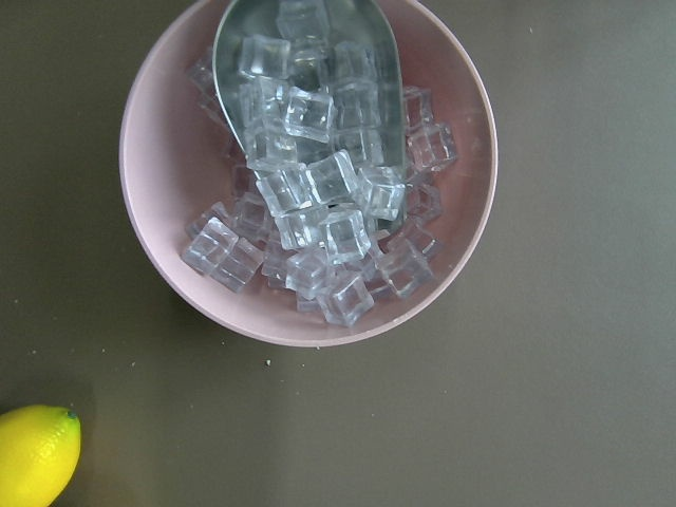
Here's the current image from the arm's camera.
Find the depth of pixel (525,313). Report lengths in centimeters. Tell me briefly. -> From where the picture was taken, pixel (525,313) is about 35.2cm away.
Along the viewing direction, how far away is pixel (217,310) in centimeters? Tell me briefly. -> Seen from the camera, pixel (217,310) lies at a depth of 26.6cm.
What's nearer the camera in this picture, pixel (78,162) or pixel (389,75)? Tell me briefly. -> Looking at pixel (78,162) and pixel (389,75), what sits nearer the lens is pixel (389,75).
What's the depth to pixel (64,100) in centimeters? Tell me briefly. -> Seen from the camera, pixel (64,100) lies at a depth of 35.7cm.
